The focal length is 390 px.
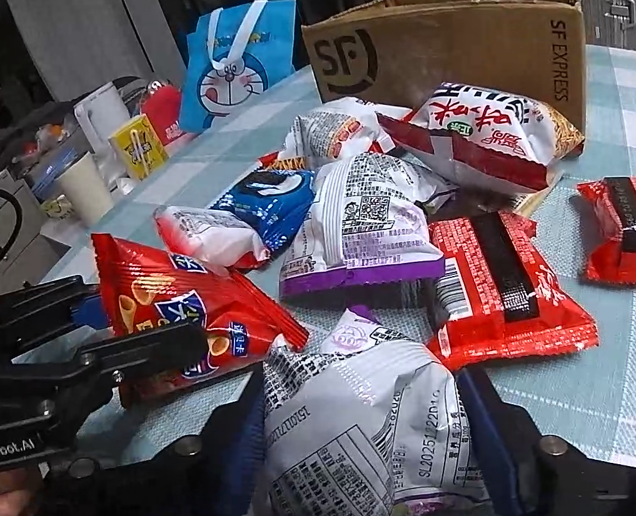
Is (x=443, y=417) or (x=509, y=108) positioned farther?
(x=509, y=108)

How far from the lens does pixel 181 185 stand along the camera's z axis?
1.385 ft

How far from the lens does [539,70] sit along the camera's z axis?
20.0 cm

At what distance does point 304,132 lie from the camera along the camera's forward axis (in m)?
0.277

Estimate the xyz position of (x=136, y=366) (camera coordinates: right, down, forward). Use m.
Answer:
(-0.075, 0.043, 0.140)

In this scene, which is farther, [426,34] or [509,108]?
[426,34]

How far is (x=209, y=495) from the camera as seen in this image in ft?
0.215

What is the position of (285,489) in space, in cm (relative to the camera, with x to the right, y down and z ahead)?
(-1.0, 6.1, 8.9)

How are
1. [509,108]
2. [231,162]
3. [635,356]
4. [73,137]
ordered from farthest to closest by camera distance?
[73,137]
[231,162]
[509,108]
[635,356]

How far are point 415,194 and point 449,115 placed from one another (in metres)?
0.045

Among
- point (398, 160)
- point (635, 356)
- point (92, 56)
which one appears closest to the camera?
point (635, 356)

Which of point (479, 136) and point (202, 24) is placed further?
point (202, 24)

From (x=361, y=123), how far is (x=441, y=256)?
0.140 meters

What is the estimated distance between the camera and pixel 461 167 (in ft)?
0.570

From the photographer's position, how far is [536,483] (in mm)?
58

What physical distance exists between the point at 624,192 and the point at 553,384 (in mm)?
107

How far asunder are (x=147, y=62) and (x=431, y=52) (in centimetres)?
398.2

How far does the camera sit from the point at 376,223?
16.5cm

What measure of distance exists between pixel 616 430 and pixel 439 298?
93mm

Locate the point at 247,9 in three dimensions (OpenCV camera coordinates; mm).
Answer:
(-158, -503, 653)

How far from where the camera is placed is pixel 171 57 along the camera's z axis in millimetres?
3057

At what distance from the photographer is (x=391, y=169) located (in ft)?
0.603

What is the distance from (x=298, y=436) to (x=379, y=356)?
33 millimetres
